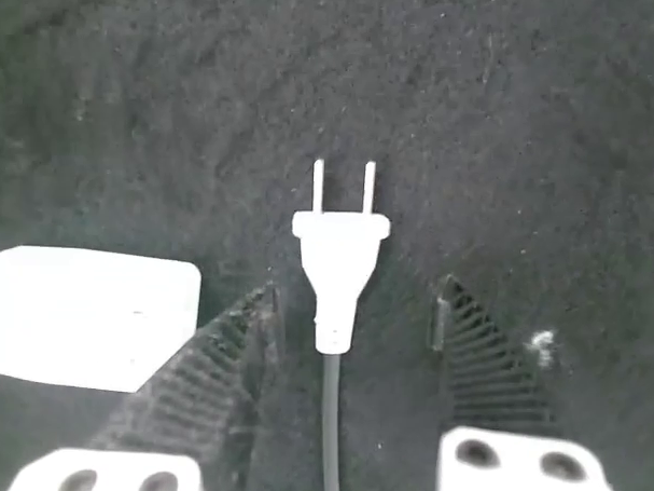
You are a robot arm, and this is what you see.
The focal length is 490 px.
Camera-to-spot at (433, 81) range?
Roughly 5.1 inches from the viewpoint.
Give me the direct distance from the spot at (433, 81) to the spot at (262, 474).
They're about 4.8 inches apart.
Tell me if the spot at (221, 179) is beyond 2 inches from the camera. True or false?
true
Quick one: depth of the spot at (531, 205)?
About 5.4 inches from the camera.
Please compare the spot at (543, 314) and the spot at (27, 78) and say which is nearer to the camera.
the spot at (27, 78)
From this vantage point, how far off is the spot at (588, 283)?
5.7 inches or so.
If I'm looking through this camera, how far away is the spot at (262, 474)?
It's about 5.8 inches away.
